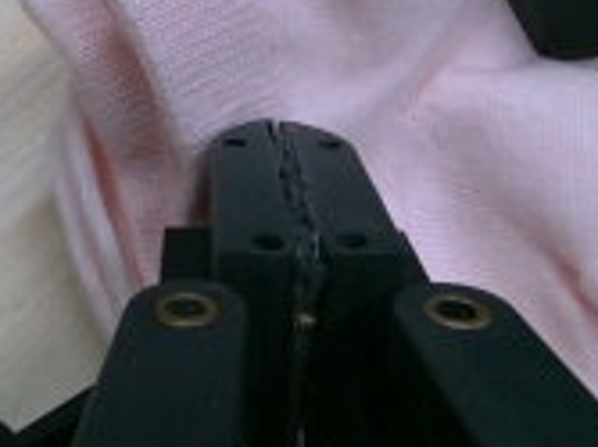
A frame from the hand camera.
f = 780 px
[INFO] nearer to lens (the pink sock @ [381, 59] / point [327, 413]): point [327, 413]
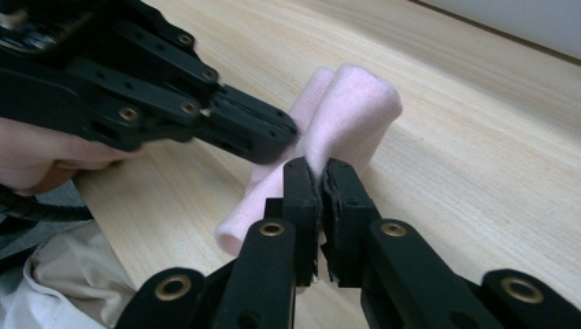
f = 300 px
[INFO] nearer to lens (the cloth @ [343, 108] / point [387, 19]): cloth @ [343, 108]
